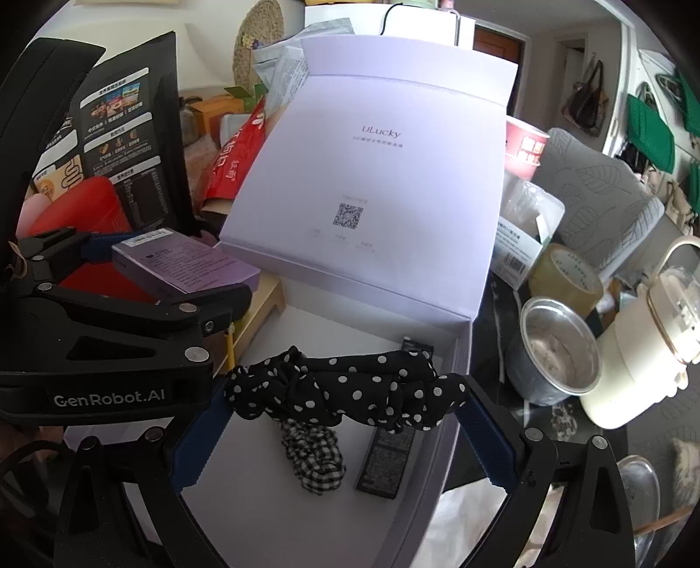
Measure how much further back point x=235, y=270 is relative to point x=132, y=323. Reply in plain English. -> The depth of point x=235, y=270 minus the depth of point x=132, y=323 comes out to 73 millimetres.
Measure how much further back point x=249, y=181 is relative to point x=424, y=268. Reply in plain English. -> The depth of point x=249, y=181 minus the depth of point x=424, y=268 comes out to 39 millimetres.
Measure how much further back point x=332, y=191 is relative to point x=476, y=501. Reply in plain English. -> The depth of point x=332, y=191 minus the depth of point x=476, y=501 comes out to 73 millimetres.
Tell me the distance from the viewpoint to point x=478, y=147. Reply in plain English. -> The distance from the camera to point x=478, y=147 is 186 millimetres.
Distance between point x=235, y=270 and point x=249, y=181 please
Reply in plain English. -> Straight-line distance, point x=235, y=270 to point x=249, y=181: 131 millimetres.
Measure how far point x=476, y=501 and point x=424, y=268 are from each other. Reply in plain English. -> Going straight from point x=476, y=501 to point x=424, y=268 covers 176 millimetres.
